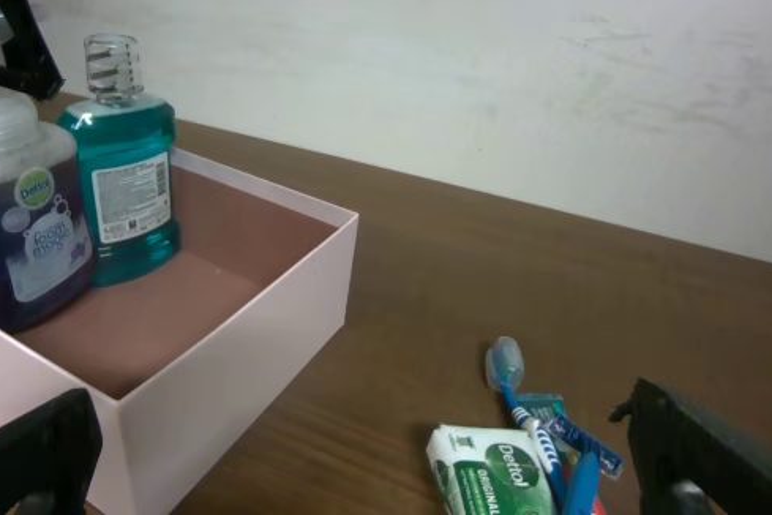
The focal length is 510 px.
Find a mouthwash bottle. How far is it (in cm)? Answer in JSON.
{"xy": [119, 125], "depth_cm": 32.6}
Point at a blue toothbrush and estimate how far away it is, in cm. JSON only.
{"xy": [504, 362], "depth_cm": 32.9}
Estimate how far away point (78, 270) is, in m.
0.325
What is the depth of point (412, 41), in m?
0.565
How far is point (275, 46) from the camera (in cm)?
62.2
